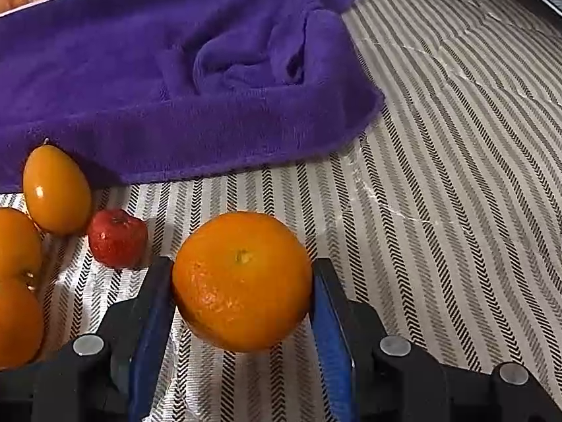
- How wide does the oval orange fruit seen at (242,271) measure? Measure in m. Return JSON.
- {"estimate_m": 0.037}
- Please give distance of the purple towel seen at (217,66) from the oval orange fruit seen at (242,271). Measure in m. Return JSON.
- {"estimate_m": 0.161}
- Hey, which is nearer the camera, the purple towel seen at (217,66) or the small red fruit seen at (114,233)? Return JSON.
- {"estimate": "small red fruit"}
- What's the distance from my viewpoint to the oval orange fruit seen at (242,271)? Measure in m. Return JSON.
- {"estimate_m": 0.101}
